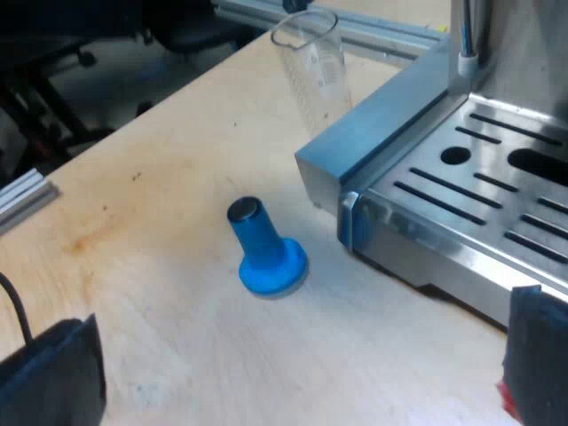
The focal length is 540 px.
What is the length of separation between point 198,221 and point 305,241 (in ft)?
0.346

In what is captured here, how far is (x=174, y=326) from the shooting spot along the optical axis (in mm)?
393

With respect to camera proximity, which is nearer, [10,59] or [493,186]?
[493,186]

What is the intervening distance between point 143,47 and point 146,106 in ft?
1.993

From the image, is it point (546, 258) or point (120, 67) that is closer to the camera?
point (546, 258)

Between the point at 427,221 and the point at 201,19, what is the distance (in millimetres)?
1203

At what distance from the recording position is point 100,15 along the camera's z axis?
25.1cm

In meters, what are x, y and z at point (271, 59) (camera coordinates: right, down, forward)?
(-0.024, -0.190, 0.631)

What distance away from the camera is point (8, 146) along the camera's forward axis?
2277 mm

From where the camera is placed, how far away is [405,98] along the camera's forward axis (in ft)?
1.367

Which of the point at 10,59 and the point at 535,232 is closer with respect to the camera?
the point at 535,232

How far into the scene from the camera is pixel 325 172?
38.6cm

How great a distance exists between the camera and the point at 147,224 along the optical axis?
480mm

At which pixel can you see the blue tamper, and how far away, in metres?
[264, 248], 0.365 metres

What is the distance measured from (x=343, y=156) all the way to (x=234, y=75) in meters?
0.285

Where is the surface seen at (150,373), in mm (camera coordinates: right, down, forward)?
(-96, 102, 371)

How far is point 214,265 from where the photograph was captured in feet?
1.389

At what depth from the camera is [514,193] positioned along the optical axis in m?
0.315
